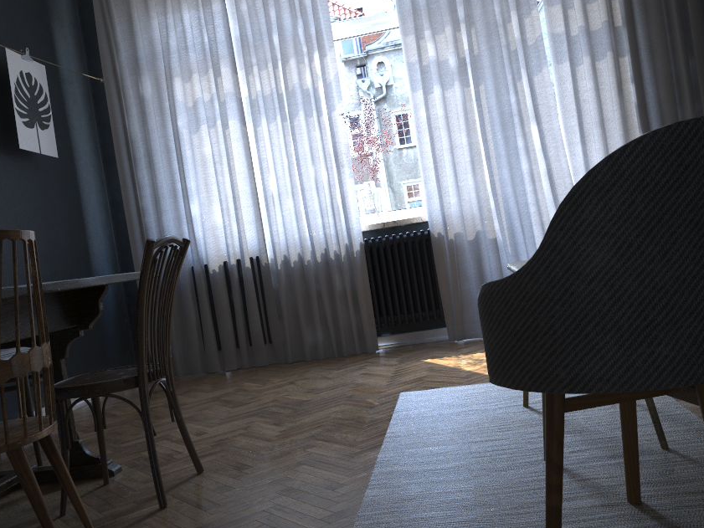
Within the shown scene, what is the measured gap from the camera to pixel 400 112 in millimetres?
5173

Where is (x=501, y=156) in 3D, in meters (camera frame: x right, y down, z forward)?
(0.93, -0.67, 4.70)

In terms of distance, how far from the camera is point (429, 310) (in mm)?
4882

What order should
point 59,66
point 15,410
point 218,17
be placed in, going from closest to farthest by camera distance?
1. point 15,410
2. point 59,66
3. point 218,17

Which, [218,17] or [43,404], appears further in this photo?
[218,17]

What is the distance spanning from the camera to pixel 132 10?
5.04 metres

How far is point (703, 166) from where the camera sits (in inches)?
49.8

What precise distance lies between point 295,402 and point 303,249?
1525mm

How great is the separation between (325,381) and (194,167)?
6.08ft

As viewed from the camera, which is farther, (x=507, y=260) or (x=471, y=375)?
(x=507, y=260)

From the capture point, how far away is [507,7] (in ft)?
15.2

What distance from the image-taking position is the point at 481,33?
470 cm

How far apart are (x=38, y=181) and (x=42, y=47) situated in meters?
0.94

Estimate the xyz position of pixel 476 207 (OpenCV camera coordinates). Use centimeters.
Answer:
(79, -35, 474)

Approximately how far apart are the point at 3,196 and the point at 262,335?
1.83 meters

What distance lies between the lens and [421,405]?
10.1 feet

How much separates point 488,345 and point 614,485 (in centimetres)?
62

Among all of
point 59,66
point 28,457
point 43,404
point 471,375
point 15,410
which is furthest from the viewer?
point 59,66

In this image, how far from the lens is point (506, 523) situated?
172 cm

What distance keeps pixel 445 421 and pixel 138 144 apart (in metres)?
3.27

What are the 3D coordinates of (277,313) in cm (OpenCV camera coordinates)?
(-50, 33, 495)

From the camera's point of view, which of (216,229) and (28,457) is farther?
(216,229)

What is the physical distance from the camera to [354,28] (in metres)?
5.17
